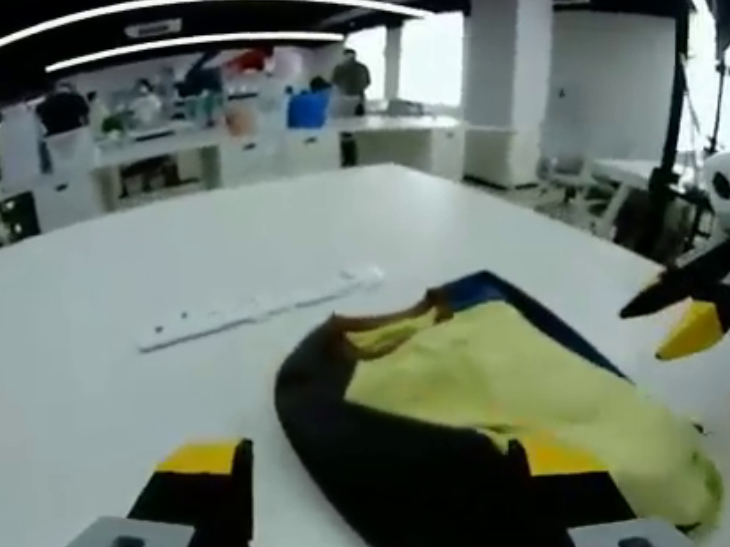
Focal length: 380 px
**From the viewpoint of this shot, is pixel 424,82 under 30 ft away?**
Yes.

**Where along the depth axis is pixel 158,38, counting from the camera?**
13.8 ft.

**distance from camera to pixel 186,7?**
12.3 ft.

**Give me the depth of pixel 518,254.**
1.8 ft.

